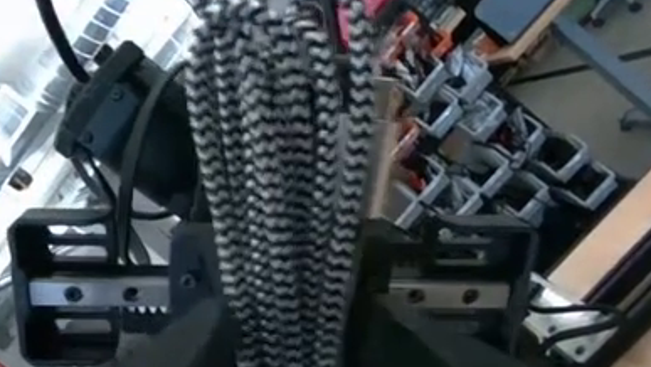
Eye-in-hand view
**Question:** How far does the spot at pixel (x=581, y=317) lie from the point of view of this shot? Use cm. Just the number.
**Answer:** 56.3

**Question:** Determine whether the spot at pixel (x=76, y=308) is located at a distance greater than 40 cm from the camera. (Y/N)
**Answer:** N.

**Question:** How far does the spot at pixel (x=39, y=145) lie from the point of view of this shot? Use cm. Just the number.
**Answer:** 357.6

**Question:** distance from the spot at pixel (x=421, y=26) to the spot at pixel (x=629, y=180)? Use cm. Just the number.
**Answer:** 95.0

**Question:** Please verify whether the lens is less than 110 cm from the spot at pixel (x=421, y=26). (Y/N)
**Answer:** N.

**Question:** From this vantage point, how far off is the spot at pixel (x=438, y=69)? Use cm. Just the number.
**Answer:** 209.6

